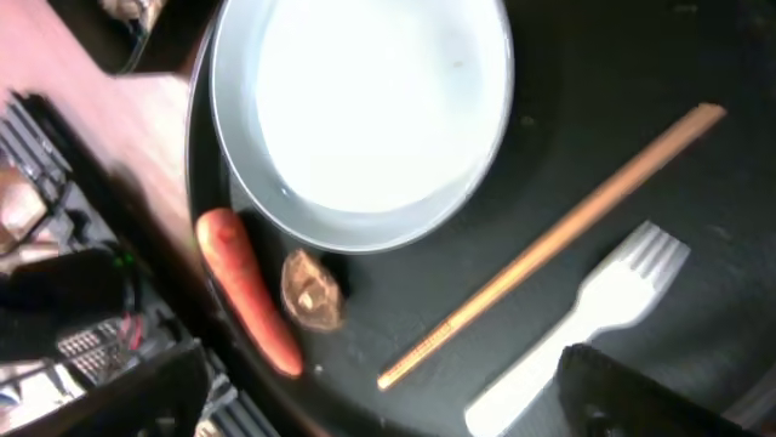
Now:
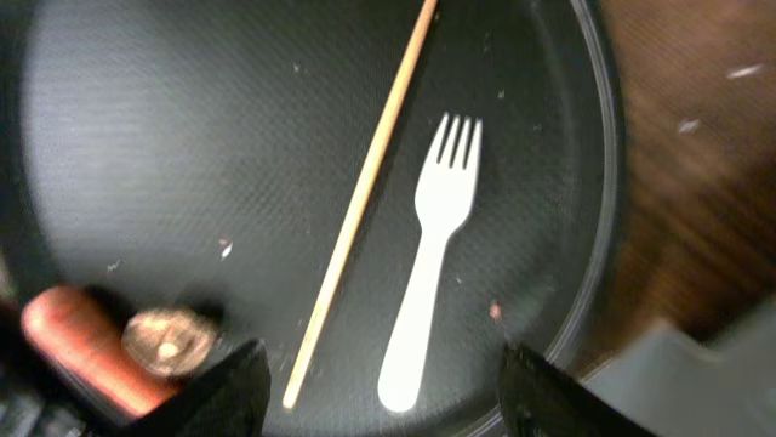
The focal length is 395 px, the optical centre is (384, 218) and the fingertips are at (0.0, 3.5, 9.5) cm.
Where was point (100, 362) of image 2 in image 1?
[242, 286]
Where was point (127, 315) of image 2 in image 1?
[276, 254]
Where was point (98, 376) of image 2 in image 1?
[236, 296]
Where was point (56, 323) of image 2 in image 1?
[220, 242]
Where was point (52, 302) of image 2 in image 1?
[220, 222]
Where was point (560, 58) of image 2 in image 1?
out of view
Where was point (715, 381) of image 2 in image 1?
out of view
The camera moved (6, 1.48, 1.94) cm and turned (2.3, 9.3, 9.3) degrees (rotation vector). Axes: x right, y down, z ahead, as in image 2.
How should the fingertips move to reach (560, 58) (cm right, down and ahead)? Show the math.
In image 1: out of view, so can't triangulate
Depth by eye ~ 17.2 cm
Right of the camera = (x - centre x) * depth / focal length = (560 - 384) * 17.2 / 395 = 7.7 cm
Down from the camera = (y - centre y) * depth / focal length = (58 - 218) * 17.2 / 395 = -7.0 cm
From the fingertips = (right, down, depth) - fingertips = (7.7, -7.0, 17.2) - (0.0, 3.5, 9.5) = (7.7, -10.5, 7.7) cm
If I closed now, would that point be between the fingertips? no
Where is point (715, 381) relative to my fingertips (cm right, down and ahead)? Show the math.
In image 1: out of view, so can't triangulate
Depth by eye ~ 16.3 cm
Right of the camera ~ 13.9 cm
Down from the camera ~ 6.8 cm
From the fingertips = (right, down, depth) - fingertips = (13.9, 6.8, 16.3) - (0.0, 3.5, 9.5) = (13.9, 3.3, 6.8) cm
If I closed now, would that point be between the fingertips? no
